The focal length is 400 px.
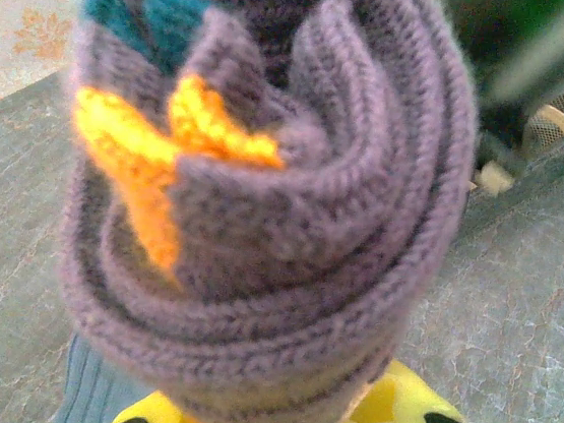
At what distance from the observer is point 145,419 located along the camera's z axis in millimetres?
62

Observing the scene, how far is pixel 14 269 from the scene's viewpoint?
12.26 inches

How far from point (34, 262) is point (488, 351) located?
34.1 centimetres

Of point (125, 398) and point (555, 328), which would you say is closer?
point (125, 398)

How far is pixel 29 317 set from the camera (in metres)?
0.29

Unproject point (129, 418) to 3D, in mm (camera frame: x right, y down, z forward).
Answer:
(-24, 33, 63)

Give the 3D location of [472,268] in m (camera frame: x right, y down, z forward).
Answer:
(0.142, 0.043, 0.293)

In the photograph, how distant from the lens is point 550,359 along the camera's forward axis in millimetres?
257

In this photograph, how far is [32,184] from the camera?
1.161ft

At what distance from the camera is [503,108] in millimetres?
125

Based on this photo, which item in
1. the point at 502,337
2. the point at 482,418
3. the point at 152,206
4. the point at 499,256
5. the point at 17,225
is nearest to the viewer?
the point at 152,206

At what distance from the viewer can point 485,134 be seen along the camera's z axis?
12.1 centimetres

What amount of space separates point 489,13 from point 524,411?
242mm

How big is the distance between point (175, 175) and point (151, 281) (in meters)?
0.01

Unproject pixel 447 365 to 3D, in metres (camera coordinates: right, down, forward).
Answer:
(0.110, 0.102, 0.259)

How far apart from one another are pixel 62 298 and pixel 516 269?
337mm

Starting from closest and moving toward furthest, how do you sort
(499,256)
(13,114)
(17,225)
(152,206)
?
(152,206) → (499,256) → (17,225) → (13,114)

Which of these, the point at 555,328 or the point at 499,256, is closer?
the point at 555,328

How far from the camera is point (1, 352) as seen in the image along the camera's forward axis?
27.9 cm

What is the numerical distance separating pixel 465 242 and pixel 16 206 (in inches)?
14.58

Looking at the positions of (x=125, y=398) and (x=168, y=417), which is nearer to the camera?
(x=168, y=417)

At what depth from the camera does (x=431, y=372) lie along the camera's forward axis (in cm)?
25.7

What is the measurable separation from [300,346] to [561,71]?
0.391ft
